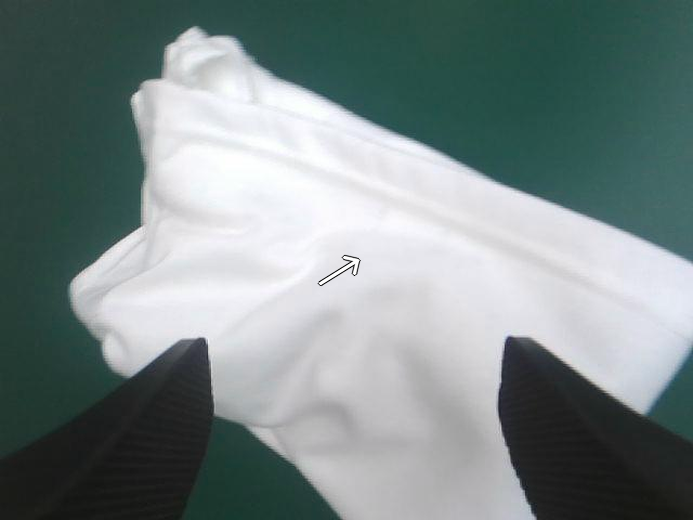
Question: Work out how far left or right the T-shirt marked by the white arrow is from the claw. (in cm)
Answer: right 0.4 centimeters

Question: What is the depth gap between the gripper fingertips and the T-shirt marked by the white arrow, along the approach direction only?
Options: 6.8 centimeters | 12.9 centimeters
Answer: 12.9 centimeters

